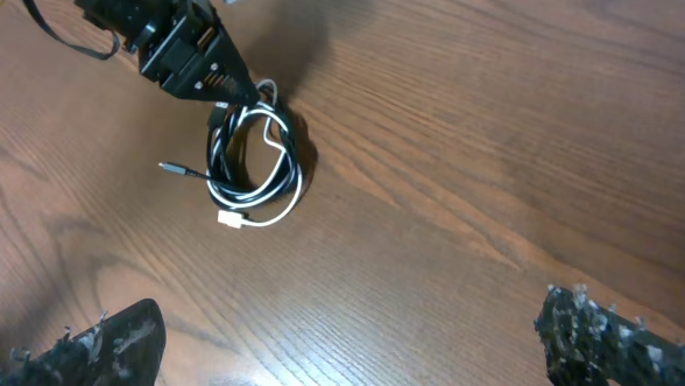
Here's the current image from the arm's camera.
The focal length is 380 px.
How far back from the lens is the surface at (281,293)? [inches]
13.3

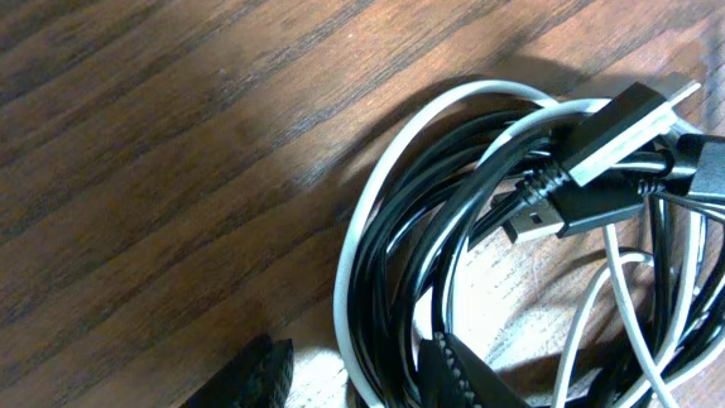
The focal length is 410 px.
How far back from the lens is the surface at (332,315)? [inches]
3.9

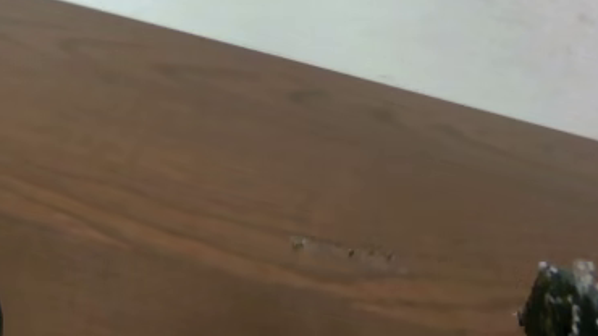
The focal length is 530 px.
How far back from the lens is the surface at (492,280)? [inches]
15.1

